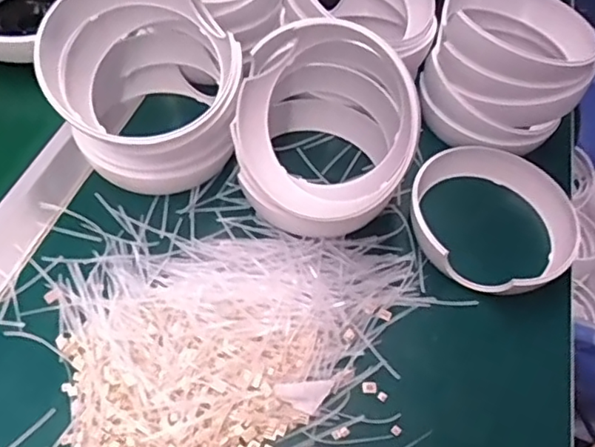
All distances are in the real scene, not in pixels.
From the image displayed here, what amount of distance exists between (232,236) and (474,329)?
0.170 m

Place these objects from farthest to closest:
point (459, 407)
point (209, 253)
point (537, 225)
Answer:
1. point (537, 225)
2. point (209, 253)
3. point (459, 407)

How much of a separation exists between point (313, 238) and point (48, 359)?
177 millimetres

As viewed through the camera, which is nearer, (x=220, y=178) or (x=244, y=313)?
(x=244, y=313)

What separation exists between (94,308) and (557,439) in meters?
0.280

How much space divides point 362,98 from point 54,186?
226 millimetres

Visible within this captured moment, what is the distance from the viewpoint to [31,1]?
0.501m

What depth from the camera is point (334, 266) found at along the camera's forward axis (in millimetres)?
389

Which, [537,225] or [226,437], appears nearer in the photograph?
[226,437]

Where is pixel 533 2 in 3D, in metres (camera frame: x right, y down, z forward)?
(0.191, -0.178, 0.463)

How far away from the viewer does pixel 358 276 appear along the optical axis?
38.9 centimetres

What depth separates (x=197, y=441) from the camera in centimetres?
31.6

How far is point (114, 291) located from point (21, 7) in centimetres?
28.4

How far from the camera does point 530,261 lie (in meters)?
0.442

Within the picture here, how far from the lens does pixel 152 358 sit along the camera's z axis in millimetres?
338

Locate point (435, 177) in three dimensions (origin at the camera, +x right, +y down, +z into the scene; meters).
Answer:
(0.107, -0.036, 0.453)

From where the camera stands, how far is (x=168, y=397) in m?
0.325

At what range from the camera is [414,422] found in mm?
340

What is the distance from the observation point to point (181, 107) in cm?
47.2

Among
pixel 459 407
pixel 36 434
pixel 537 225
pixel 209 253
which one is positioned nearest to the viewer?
pixel 36 434

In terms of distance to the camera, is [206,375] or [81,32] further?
[81,32]

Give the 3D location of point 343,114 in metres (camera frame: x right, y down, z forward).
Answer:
(0.036, -0.084, 0.449)

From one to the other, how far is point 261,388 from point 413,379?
0.092 m
